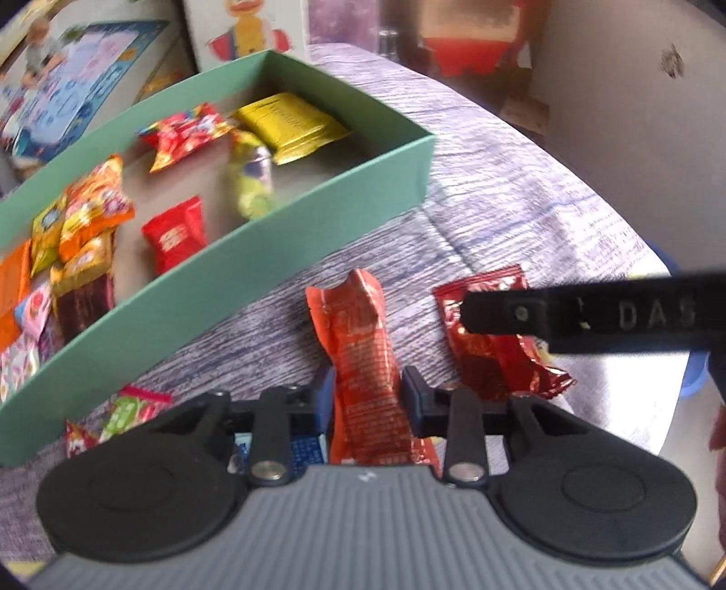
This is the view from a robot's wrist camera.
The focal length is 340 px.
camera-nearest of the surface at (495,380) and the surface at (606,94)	The surface at (495,380)
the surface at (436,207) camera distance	9.2 inches
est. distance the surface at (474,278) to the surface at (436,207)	2.6 inches
